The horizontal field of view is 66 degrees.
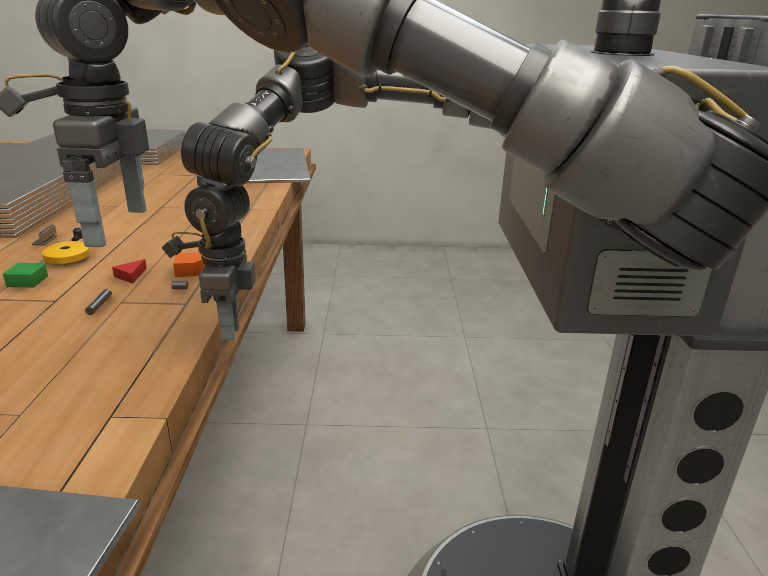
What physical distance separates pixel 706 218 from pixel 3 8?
3.523 m

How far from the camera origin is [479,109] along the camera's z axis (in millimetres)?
467

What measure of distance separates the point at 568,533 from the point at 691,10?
2.755 meters

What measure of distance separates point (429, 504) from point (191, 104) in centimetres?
242.8

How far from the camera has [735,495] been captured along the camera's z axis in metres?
1.714

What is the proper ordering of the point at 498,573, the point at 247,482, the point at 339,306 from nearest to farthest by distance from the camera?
the point at 498,573
the point at 247,482
the point at 339,306

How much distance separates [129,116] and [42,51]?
9.682 ft

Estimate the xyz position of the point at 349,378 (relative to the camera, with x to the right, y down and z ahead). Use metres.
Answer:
(-0.129, 0.338, 2.204)

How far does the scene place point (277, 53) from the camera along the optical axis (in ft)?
3.011

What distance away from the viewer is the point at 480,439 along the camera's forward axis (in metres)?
1.909

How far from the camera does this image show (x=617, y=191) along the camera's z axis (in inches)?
17.09

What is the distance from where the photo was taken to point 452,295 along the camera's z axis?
112.80 inches

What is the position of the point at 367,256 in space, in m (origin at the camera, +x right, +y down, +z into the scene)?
(-0.092, -0.175, 3.286)

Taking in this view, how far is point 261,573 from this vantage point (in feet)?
4.723

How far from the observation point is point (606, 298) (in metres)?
0.605

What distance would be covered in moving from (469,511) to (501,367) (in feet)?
2.509

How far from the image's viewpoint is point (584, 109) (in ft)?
1.383

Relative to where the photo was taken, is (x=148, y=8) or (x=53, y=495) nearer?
(x=148, y=8)

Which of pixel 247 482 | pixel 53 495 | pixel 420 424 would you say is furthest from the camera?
pixel 420 424

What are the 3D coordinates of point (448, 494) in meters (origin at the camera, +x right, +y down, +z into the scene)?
(0.185, 0.591, 1.689)

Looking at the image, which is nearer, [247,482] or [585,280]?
[585,280]

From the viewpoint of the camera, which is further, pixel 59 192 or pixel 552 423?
pixel 552 423

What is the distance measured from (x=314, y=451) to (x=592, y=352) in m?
1.241
